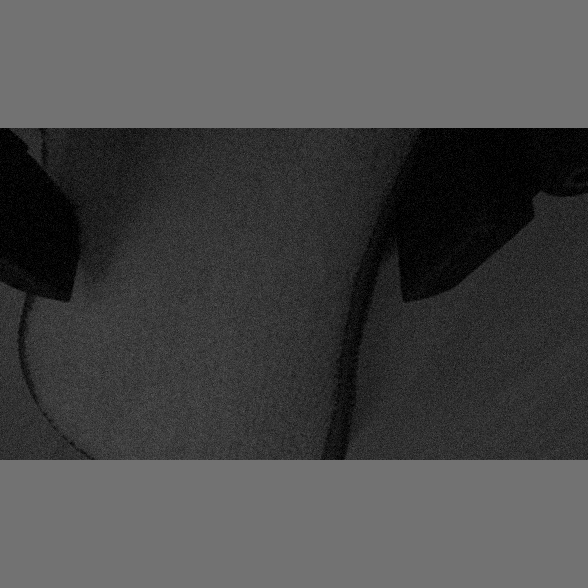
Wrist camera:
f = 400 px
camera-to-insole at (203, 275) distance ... 9 centimetres.
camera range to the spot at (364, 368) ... 12 centimetres.
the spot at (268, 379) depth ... 10 centimetres.
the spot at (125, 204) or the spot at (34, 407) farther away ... The spot at (34, 407).
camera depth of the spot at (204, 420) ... 11 centimetres.
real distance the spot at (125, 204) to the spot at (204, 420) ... 6 centimetres.
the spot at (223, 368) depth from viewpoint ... 10 centimetres.
